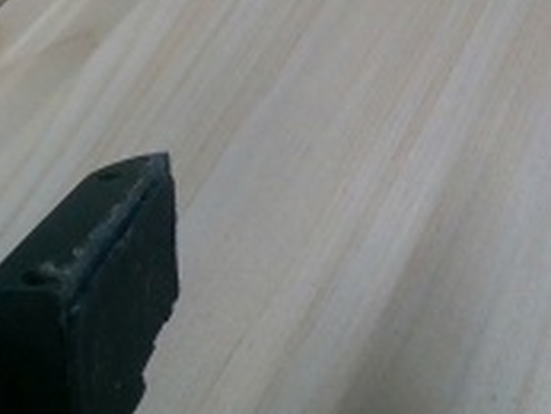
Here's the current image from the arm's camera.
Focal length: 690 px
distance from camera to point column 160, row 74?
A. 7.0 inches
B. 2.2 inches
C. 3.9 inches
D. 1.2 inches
A
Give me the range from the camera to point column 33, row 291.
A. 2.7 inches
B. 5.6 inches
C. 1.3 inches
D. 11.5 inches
A
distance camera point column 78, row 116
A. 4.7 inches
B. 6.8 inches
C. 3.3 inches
B
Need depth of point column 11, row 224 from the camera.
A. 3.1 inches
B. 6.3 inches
B
